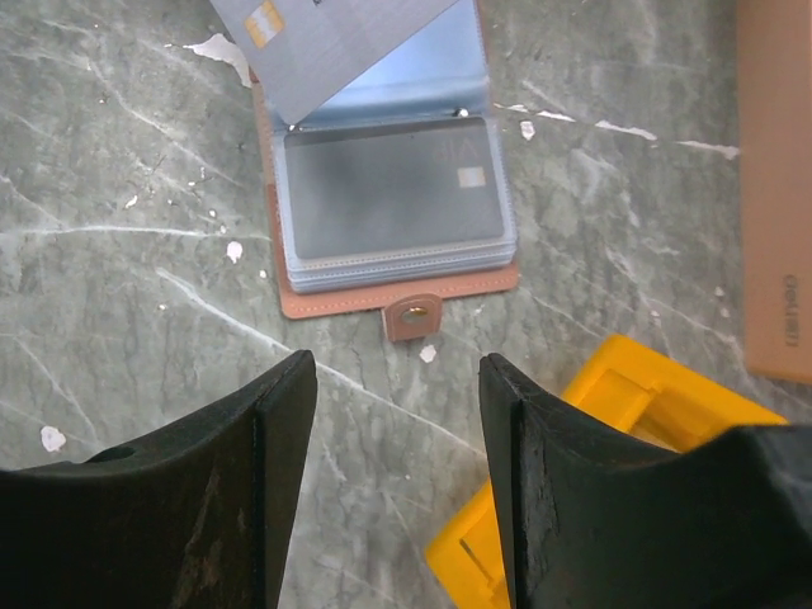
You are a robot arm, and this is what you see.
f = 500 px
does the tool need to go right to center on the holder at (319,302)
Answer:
Nope
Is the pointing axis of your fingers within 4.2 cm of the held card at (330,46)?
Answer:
Nope
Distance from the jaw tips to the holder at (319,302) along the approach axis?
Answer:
Approx. 5.2 cm.
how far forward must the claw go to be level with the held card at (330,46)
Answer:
I'd say 5.7 cm.
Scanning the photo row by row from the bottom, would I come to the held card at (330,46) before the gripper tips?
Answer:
Nope.
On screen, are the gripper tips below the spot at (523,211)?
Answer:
Yep.
